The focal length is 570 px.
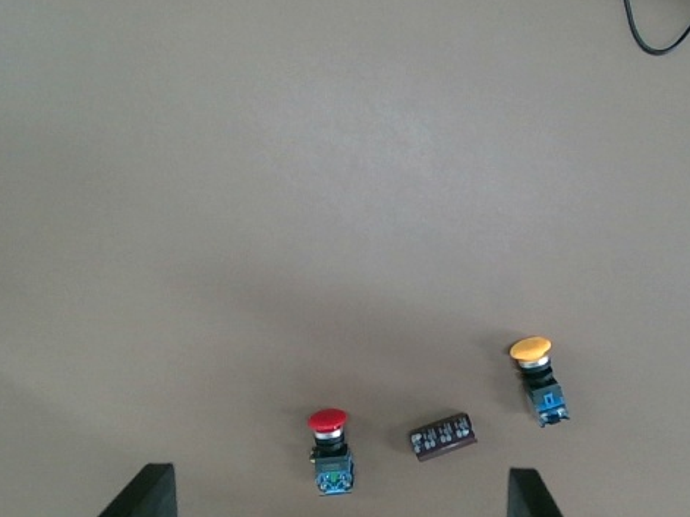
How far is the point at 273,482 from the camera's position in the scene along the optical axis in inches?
22.80

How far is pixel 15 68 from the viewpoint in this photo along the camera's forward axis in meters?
0.570

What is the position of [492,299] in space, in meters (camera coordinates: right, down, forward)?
(0.146, 0.041, 0.550)

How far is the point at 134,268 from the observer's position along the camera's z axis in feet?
1.888

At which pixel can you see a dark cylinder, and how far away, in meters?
(443, 438), 0.542 meters

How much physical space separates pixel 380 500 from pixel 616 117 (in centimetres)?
44.6

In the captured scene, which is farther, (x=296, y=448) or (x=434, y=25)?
(x=296, y=448)

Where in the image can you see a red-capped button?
(330, 444)

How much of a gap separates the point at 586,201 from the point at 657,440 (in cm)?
25.4

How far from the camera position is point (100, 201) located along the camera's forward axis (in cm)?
57.3

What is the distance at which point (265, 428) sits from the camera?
576mm

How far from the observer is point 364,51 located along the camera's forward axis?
54.4 centimetres

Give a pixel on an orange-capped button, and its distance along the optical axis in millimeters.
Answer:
[538, 371], 521 millimeters

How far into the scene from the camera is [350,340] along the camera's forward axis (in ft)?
1.849

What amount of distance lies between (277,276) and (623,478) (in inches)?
16.00

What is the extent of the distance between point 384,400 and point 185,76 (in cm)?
37.1

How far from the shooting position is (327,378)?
568mm

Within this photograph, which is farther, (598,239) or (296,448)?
(296,448)

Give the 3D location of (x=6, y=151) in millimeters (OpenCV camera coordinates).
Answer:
(-329, -104, 576)
